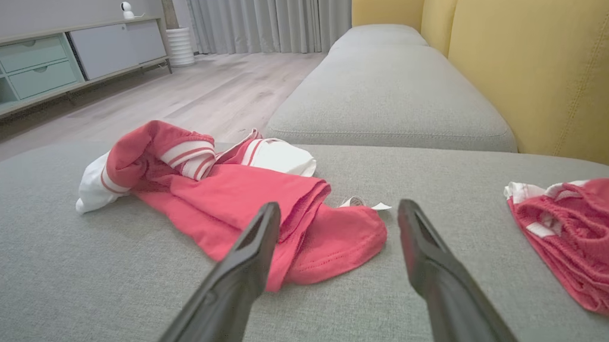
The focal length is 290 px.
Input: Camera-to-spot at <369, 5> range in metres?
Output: 2.53 m
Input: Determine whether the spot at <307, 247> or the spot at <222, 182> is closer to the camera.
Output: The spot at <307, 247>
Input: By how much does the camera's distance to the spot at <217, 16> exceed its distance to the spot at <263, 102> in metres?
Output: 1.77 m
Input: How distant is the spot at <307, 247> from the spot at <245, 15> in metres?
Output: 3.98 m
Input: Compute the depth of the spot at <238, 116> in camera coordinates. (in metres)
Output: 1.78 m
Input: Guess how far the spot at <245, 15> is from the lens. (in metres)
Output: 3.66 m
